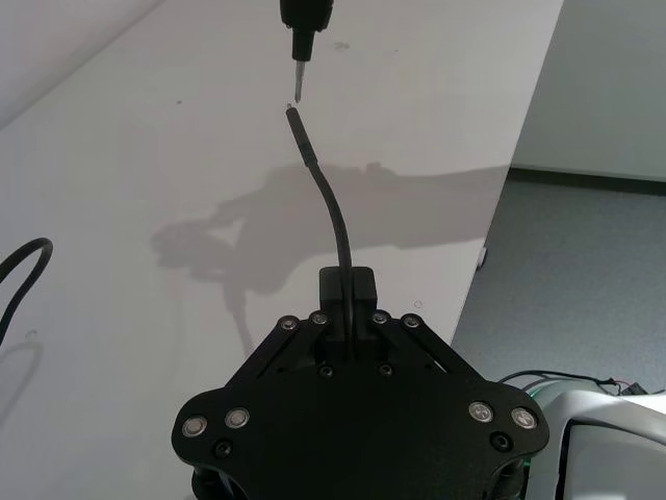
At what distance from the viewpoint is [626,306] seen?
3.517 ft

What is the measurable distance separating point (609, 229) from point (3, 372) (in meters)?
1.397

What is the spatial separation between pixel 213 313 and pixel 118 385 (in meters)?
0.072

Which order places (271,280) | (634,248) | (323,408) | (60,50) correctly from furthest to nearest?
(634,248) > (60,50) > (271,280) > (323,408)

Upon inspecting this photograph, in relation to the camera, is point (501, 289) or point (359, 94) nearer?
point (359, 94)

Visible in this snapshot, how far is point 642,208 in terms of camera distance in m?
1.226

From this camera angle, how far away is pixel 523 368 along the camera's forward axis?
102.0cm

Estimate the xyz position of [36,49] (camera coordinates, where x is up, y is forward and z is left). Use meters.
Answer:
(0.221, 0.438, 0.319)

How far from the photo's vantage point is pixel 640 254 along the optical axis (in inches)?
45.19

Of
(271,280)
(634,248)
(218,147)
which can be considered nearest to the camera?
(271,280)

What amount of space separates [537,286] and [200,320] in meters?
1.081

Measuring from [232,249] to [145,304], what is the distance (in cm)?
7.1

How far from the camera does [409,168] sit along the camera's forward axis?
324 mm

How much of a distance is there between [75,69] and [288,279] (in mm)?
410

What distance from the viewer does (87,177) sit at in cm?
36.3

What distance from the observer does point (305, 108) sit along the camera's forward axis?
0.381 meters

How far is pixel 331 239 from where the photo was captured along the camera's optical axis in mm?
295

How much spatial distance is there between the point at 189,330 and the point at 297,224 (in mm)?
106

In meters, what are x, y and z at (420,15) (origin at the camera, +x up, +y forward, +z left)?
(0.264, 0.448, -0.096)

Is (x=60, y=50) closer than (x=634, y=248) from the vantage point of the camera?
Yes

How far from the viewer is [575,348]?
3.376ft

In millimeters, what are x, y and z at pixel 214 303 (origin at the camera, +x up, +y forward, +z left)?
(-33, 277, 80)

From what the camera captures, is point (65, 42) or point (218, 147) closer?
point (218, 147)
